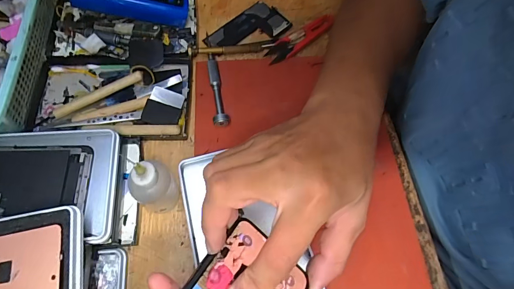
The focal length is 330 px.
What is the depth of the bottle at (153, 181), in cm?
28.0
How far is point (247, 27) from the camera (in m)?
0.40
